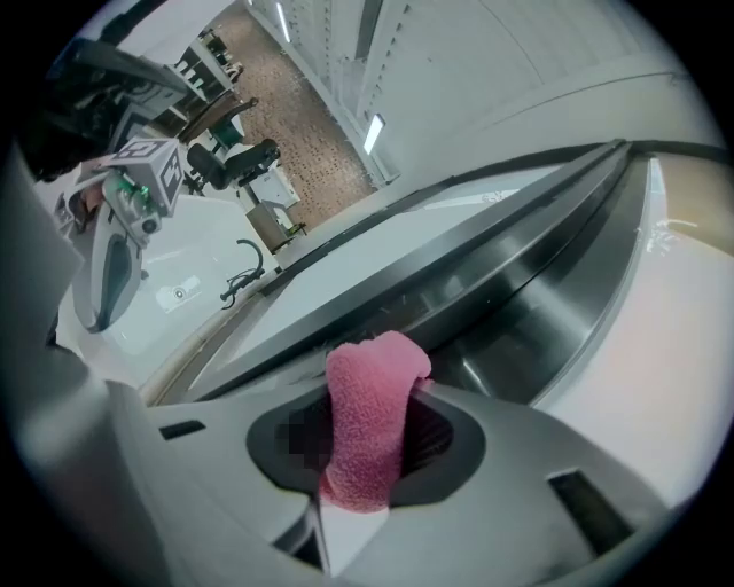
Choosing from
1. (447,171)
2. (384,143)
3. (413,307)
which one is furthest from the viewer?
(384,143)

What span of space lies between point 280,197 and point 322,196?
0.83 m

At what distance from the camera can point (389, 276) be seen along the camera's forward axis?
184mm

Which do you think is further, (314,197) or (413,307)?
(314,197)

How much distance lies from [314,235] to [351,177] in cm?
164.9

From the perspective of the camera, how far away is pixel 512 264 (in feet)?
0.40

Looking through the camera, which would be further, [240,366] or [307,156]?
[307,156]

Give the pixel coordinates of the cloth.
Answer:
[369, 431]

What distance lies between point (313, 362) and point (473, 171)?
5.979ft

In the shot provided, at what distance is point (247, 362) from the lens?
0.19 metres

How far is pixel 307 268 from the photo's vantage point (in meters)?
1.60

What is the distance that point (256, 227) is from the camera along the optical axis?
4.705 feet

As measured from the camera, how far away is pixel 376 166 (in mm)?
2950

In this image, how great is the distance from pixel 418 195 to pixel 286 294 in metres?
1.47

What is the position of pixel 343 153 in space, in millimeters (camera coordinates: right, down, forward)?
(-489, -2662, 2892)

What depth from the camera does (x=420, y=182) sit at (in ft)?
7.16

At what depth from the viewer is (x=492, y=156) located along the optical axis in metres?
0.96

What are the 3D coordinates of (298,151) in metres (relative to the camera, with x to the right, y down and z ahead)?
(-1.366, -2.680, 2.755)
